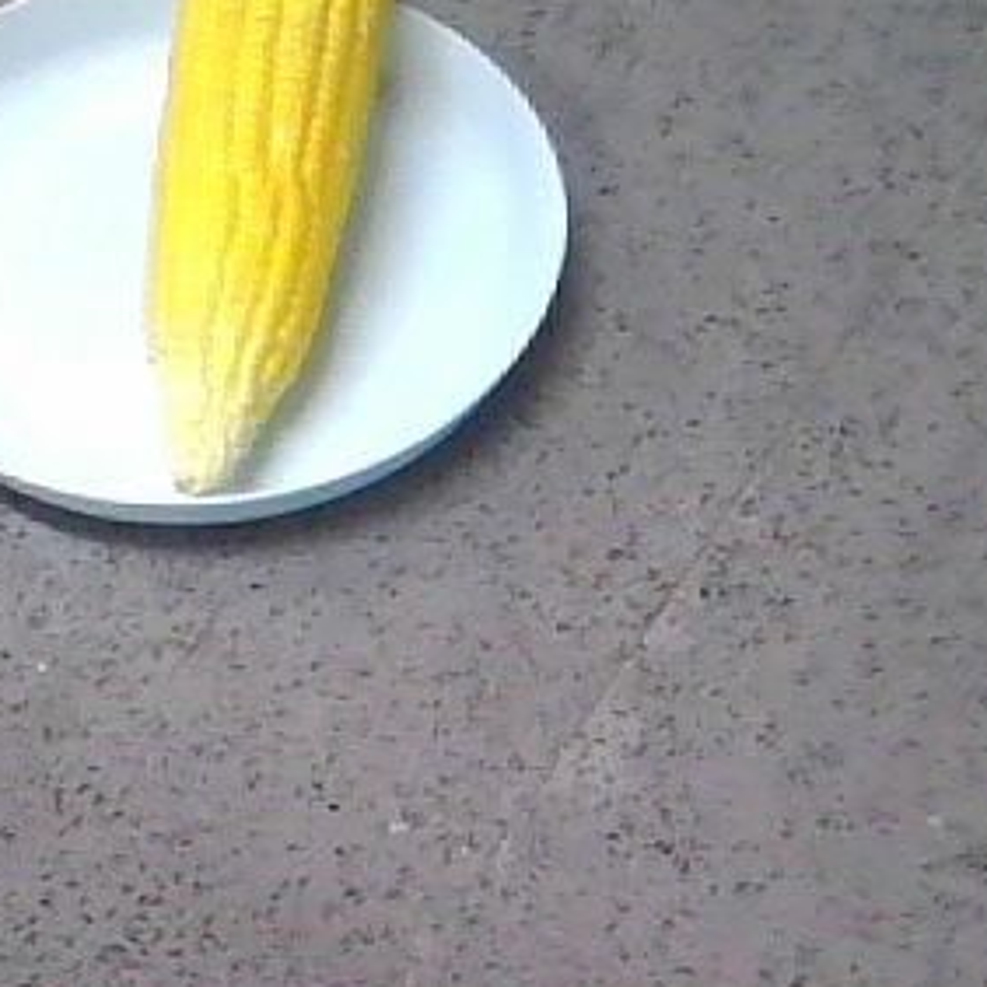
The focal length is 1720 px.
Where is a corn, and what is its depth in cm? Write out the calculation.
Pixel: (285, 1)
Edges: (157, 183), (347, 213)
Apparent span = √((347 - 157)² + (213 - 183)²) = 192 px
True span ≈ 4.6 cm
Depth = focal length · true span / apparent span = 1720 · 4.6 / 192 = 41.2 cm
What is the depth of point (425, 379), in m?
0.415
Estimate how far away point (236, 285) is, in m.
0.398
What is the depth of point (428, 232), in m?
0.446
